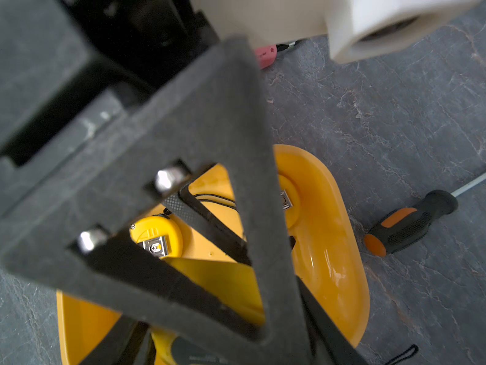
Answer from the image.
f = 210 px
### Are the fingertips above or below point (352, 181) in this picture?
below

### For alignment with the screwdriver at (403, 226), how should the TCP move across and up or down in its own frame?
right 177 millimetres, down 42 millimetres

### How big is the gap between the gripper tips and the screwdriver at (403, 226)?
207 millimetres

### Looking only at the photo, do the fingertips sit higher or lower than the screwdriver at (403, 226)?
lower

